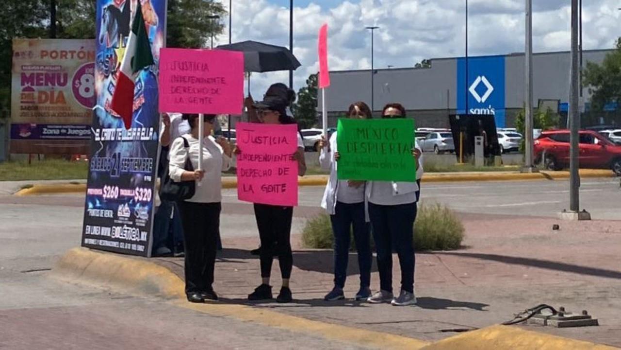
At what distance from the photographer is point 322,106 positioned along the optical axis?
1061 cm

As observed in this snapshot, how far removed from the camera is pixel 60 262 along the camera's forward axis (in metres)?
12.8

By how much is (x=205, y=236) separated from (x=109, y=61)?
3375mm

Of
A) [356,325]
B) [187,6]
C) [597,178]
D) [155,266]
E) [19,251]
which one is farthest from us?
[187,6]

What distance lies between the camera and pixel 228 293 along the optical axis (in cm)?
1109

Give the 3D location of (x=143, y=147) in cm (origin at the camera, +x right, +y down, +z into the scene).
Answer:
(-177, -29, 1229)

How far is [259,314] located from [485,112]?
230ft

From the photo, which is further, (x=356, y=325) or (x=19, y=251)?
(x=19, y=251)

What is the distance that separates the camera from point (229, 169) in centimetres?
1124

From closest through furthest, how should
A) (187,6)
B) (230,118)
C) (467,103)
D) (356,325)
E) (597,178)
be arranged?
(356,325)
(230,118)
(597,178)
(187,6)
(467,103)

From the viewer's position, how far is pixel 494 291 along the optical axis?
37.1ft

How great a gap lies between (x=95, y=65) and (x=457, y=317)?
18.9 feet

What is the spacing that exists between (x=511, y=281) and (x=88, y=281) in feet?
14.4

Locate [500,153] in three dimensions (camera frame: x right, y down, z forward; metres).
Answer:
(7.30, -0.83, 44.44)

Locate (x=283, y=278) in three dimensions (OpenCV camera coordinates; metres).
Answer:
(-0.25, 0.95, 10.60)

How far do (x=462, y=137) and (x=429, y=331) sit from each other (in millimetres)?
35340

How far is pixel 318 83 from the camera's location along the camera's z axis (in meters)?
10.8

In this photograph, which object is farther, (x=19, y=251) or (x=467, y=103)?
(x=467, y=103)

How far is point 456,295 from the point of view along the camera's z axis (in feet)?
36.5

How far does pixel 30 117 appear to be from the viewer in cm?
3581

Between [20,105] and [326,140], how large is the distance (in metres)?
26.9

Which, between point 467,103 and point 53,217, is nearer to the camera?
point 53,217

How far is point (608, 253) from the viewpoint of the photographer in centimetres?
1394
